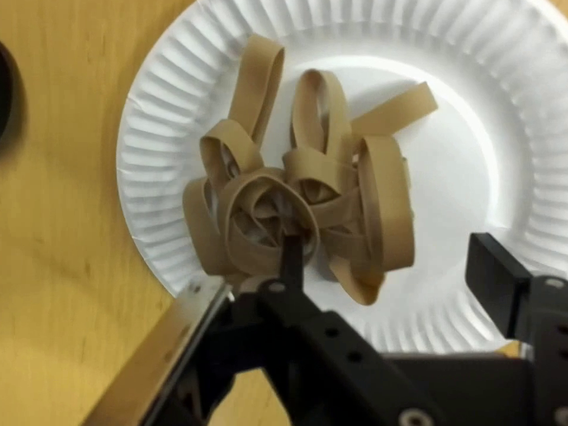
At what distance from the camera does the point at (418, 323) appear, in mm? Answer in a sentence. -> The z-distance from the camera to the point at (418, 323) is 244mm.
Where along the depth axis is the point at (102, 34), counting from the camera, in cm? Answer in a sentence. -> In this image, the depth of the point at (102, 34) is roughly 19.5cm.
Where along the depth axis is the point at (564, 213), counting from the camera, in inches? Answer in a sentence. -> From the lens, the point at (564, 213) is about 7.6in away.
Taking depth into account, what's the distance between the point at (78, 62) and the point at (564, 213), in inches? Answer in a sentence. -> The straight-line distance between the point at (78, 62) and the point at (564, 213) is 9.1in.
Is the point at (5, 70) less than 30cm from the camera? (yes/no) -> yes
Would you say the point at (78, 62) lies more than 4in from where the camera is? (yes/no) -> yes
